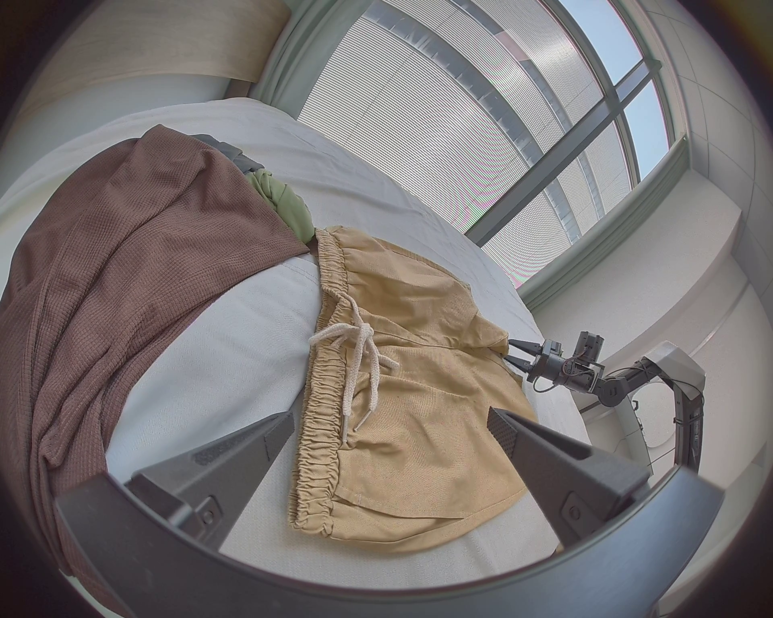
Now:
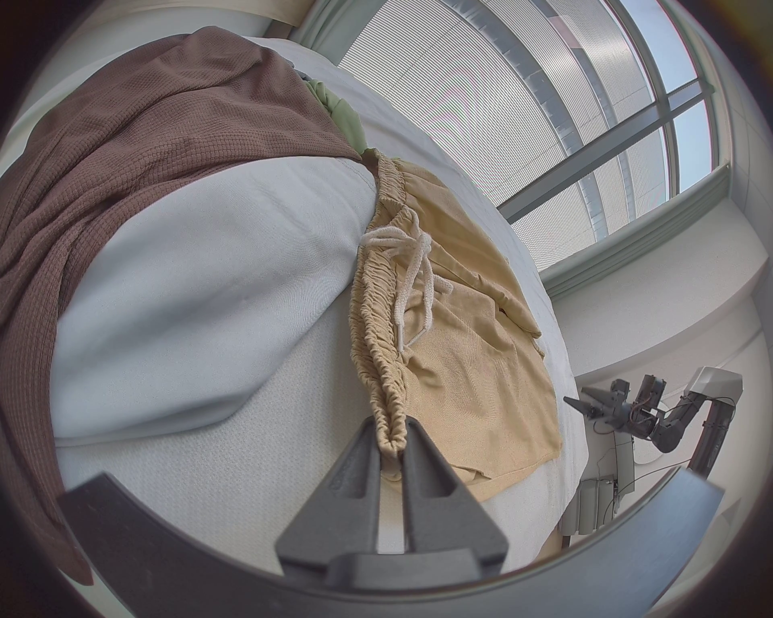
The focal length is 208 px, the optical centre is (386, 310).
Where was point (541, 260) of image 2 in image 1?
[519, 273]
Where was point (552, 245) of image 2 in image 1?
[528, 255]
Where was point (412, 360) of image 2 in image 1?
[360, 442]
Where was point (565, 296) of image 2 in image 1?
[547, 305]
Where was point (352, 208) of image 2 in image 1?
[299, 315]
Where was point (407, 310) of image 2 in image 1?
[356, 395]
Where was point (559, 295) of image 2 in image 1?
[540, 305]
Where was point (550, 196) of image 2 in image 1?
[518, 210]
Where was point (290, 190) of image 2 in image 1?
[241, 326]
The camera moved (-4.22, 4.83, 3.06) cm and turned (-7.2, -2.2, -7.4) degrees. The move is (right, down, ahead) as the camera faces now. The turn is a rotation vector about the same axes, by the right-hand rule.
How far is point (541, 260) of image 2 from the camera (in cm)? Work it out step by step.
Same point in image 1: (519, 273)
Lens distortion: too large to triangulate
Depth by eye: about 147.7 cm
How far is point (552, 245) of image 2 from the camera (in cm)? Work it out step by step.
Same point in image 1: (528, 255)
Lens distortion: too large to triangulate
Depth by eye: about 135.1 cm
